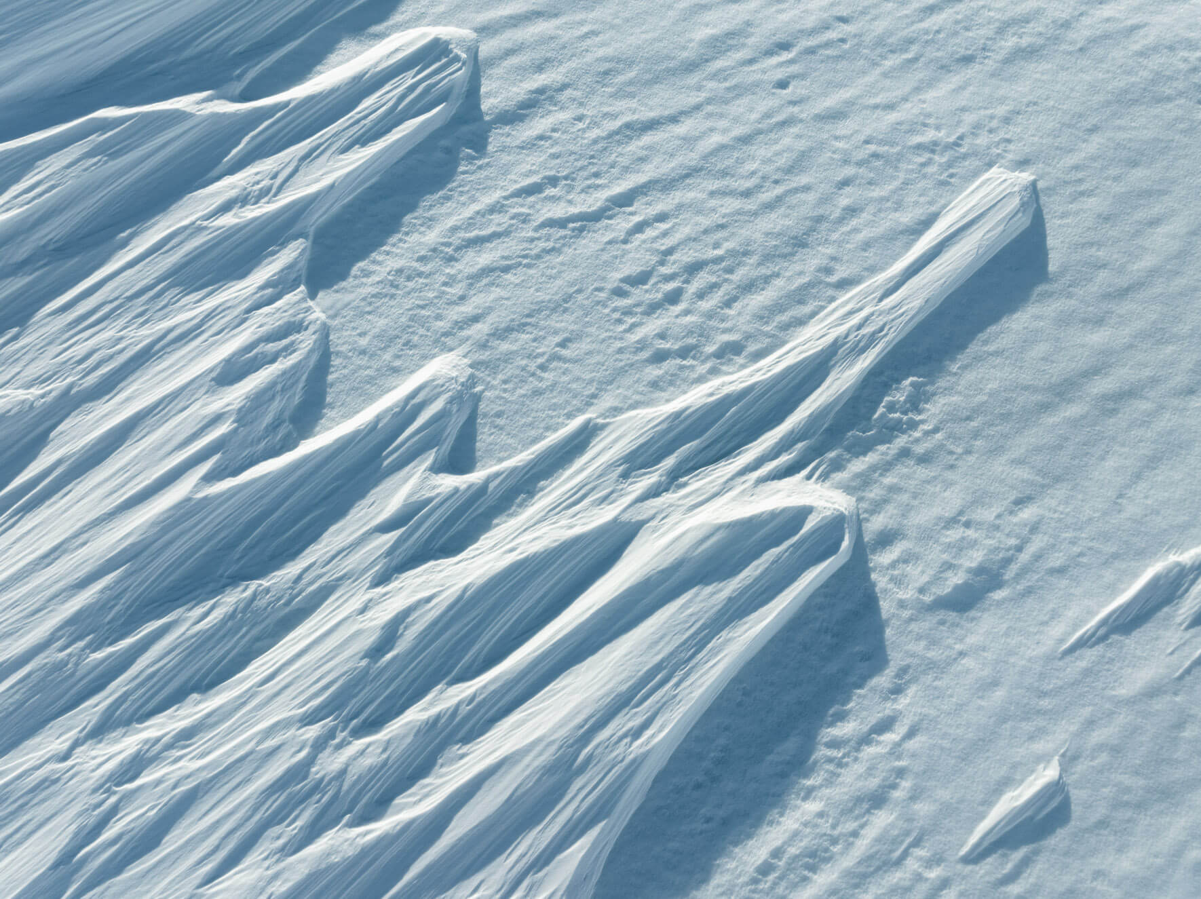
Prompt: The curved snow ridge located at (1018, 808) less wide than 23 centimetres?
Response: Yes

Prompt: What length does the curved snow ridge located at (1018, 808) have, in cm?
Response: 33.0

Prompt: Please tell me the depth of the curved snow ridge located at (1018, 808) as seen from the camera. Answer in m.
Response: 2.940

